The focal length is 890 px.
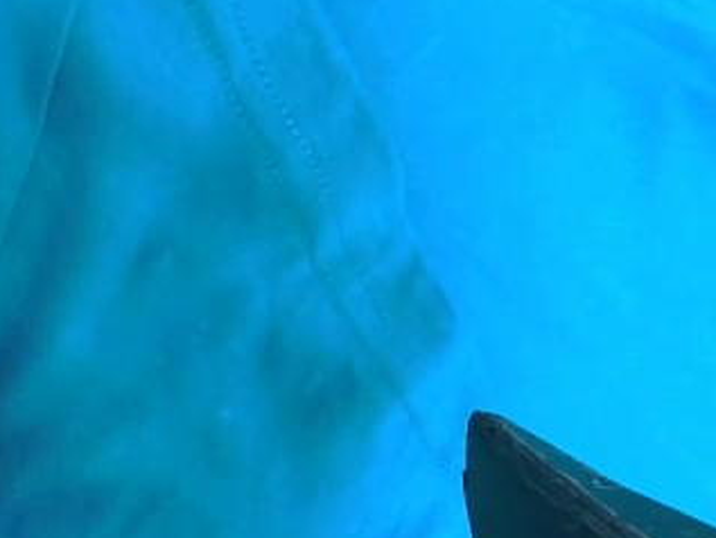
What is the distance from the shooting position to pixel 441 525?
203mm

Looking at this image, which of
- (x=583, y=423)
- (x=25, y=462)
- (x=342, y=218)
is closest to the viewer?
(x=25, y=462)

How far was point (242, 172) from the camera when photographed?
0.531ft

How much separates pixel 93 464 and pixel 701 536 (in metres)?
0.104

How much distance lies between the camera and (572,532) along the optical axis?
0.101m

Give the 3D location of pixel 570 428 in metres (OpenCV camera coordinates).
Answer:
(0.053, 0.041, 0.230)

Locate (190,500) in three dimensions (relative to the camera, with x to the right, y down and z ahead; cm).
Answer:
(-3.3, 4.5, 16.9)

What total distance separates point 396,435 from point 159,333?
6.0 cm

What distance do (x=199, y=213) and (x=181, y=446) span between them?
0.147 ft

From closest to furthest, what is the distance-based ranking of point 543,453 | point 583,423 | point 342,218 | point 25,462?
point 543,453 < point 25,462 < point 342,218 < point 583,423

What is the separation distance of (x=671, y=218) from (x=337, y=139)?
0.105m

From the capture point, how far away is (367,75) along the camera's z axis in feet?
0.575

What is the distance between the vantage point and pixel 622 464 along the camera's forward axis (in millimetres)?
243

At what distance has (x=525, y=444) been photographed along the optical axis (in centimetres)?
12.7

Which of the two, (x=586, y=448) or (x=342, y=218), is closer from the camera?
(x=342, y=218)

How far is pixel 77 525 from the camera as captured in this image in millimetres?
156

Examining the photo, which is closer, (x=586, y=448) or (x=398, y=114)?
(x=398, y=114)

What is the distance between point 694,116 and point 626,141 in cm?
2.4

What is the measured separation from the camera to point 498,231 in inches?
8.00

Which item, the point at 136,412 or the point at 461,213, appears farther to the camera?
the point at 461,213

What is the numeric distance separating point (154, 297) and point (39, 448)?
1.33 inches

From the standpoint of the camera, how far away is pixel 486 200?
19.9 cm

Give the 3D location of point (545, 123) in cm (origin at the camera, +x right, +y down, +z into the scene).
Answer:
(4.1, -3.2, 20.4)
